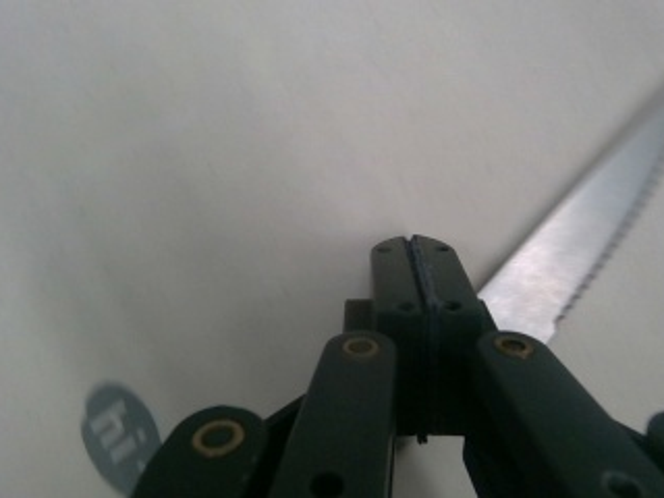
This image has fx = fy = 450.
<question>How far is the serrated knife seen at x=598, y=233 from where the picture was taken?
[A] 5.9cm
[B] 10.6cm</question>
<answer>B</answer>
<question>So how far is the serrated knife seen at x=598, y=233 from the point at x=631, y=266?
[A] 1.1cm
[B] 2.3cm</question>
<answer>A</answer>
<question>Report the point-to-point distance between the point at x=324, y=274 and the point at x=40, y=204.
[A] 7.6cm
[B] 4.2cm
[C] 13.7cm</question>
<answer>A</answer>
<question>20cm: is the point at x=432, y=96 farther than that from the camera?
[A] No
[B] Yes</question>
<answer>A</answer>
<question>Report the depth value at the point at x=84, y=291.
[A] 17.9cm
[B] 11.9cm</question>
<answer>B</answer>
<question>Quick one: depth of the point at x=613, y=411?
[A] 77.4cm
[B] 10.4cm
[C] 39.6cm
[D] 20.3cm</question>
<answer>B</answer>
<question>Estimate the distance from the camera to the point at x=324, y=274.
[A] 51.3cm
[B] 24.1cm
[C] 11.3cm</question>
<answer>C</answer>
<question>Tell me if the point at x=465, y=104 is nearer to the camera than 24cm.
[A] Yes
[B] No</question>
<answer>A</answer>
